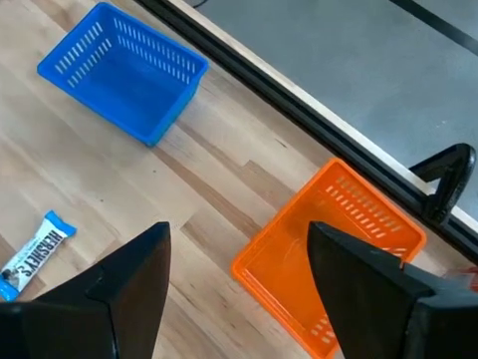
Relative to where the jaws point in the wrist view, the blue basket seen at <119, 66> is 4.7cm up.
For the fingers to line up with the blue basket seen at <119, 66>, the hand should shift 13.0cm to the left.
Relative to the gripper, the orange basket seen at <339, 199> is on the right.
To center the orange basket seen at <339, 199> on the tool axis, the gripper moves 12.5cm to the right and 8.8cm down.
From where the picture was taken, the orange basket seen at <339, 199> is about 35.2cm away.
